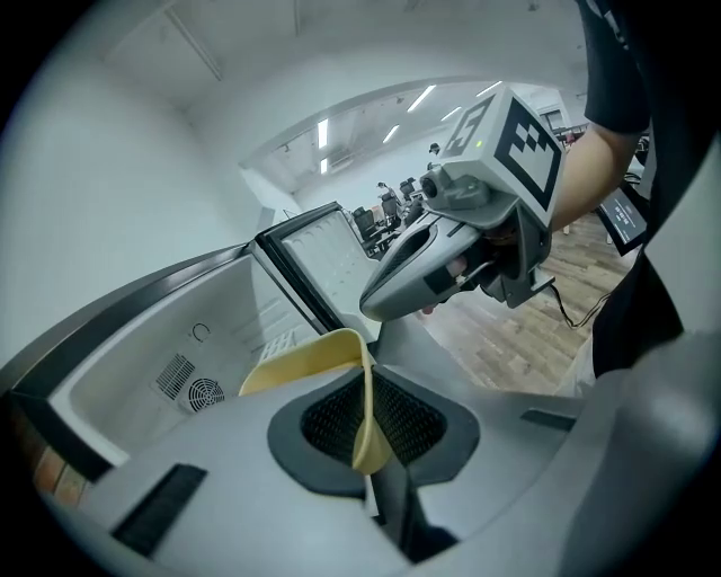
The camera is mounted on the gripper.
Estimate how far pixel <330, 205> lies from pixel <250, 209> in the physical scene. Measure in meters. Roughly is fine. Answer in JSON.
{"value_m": 1.12}
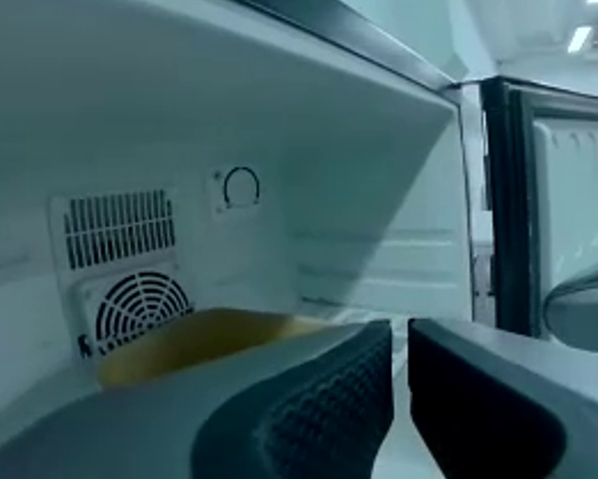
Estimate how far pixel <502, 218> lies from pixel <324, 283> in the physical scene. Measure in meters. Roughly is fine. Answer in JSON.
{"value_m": 0.20}
